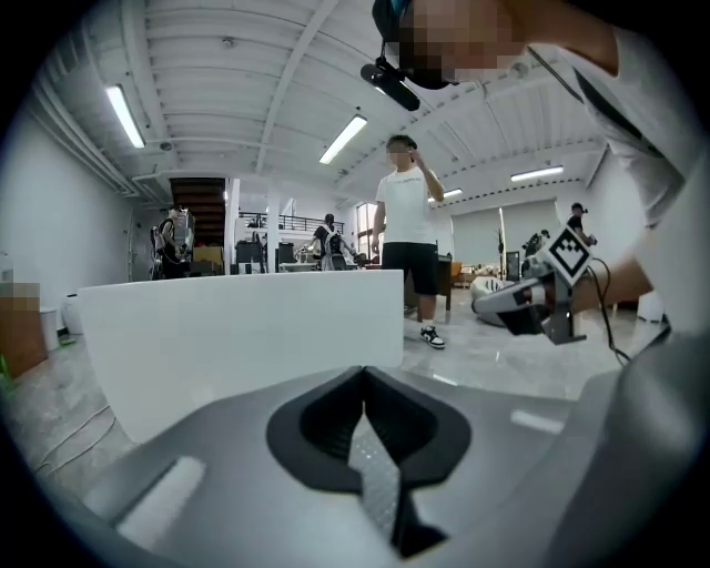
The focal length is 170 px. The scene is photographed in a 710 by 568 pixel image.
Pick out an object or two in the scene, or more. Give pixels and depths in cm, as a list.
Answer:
- person [409, 239]: 107.6 cm
- low white panel [245, 334]: 43.8 cm

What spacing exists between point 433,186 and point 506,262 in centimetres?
427.3

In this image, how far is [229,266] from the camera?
106.72 inches

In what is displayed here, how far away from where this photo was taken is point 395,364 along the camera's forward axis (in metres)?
0.869

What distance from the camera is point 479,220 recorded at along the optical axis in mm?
4165

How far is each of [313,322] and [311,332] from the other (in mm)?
37

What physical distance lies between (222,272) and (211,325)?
302.4cm

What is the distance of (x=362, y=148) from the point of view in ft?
8.190

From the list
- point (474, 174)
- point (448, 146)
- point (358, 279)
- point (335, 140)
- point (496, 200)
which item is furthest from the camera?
point (496, 200)

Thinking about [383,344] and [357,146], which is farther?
[357,146]

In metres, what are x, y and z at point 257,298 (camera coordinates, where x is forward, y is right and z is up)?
(0.462, -0.307, -0.045)

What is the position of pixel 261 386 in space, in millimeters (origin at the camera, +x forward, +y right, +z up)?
(459, -325, -339)

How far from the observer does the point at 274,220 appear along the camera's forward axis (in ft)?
9.642

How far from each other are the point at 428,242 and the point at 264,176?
3371mm

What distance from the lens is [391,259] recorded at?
1.167 metres

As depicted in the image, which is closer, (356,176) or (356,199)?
(356,176)

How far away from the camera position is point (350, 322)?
673mm

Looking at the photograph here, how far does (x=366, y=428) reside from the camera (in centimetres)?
46.1
